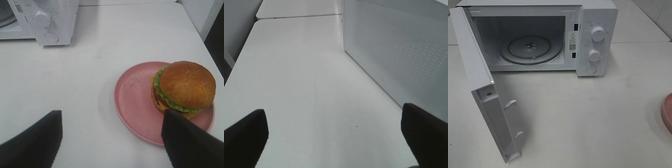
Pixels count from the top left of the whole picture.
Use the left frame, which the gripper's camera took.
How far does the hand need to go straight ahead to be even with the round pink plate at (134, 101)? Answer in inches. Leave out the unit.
10

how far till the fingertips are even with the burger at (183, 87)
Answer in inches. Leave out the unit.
6

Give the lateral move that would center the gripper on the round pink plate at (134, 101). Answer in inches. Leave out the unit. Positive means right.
2

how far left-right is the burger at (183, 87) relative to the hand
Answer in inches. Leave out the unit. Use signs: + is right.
5

